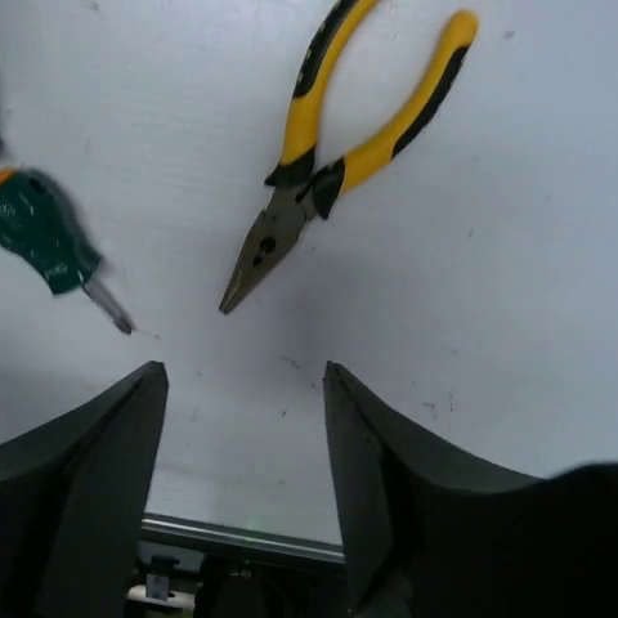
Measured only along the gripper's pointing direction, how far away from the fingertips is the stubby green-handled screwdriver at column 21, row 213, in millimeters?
90 millimeters.
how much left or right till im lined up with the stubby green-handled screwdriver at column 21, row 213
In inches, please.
Left by 4.0 inches.
